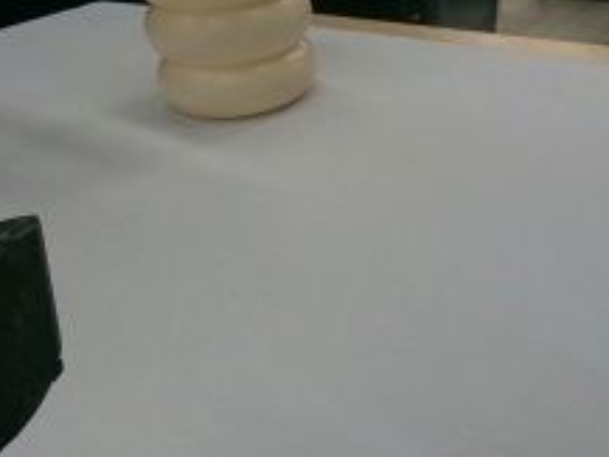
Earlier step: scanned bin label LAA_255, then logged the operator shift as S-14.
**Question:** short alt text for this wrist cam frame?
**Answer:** Cream ringed object on a pale tabletop

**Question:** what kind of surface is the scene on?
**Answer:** A plain, light grey-white tabletop

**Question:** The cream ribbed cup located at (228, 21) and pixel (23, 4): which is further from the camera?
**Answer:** Pixel (23, 4)

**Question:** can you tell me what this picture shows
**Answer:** A glossy cream object with stacked rounded rings stands near the back of a pale tabletop, with part of a dark gripper finger at the left edge.

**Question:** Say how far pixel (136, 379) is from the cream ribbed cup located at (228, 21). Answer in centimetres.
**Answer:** Roughly 22.0 centimetres

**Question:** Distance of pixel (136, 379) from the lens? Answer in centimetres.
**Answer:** Roughly 19.8 centimetres

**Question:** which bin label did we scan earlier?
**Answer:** LAA_255

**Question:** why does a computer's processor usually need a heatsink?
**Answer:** It draws heat away from the processor so it doesn't overheat.

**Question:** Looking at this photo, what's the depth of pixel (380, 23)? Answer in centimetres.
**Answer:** Roughly 59.3 centimetres

